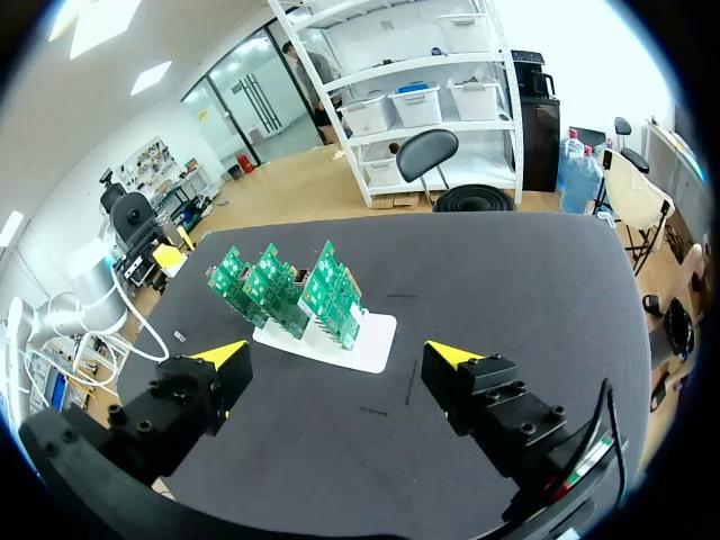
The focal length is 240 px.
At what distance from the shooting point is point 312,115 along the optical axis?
295.9 cm

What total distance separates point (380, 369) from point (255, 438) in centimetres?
20.0

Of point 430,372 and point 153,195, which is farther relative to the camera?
point 153,195

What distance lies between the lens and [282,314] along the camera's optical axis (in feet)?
0.884

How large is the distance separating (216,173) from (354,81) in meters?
4.170

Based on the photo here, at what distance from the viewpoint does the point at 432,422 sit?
195mm

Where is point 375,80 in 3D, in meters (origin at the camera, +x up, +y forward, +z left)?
(1.353, 1.372, -0.222)

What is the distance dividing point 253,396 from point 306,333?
129 millimetres

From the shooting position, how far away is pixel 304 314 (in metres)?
0.306

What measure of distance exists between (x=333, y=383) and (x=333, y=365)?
25mm

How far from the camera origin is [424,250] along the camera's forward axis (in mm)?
360

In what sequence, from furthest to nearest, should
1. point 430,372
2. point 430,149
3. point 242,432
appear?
point 430,149 → point 242,432 → point 430,372

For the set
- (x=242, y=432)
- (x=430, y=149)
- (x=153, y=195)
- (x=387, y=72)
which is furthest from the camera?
(x=153, y=195)

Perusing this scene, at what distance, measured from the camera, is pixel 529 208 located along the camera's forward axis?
1.155m

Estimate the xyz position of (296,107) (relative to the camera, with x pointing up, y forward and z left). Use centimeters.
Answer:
(231.6, 294.4, 72.7)

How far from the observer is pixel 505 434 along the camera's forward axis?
40 millimetres

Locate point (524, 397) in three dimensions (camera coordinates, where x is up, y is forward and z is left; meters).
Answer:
(-0.044, 0.051, -0.059)

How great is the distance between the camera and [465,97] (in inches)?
36.55

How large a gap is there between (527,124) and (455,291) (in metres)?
1.431

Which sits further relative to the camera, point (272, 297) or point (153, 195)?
point (153, 195)

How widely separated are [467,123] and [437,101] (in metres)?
0.207

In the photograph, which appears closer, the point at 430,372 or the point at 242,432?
the point at 430,372

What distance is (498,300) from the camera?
254 mm
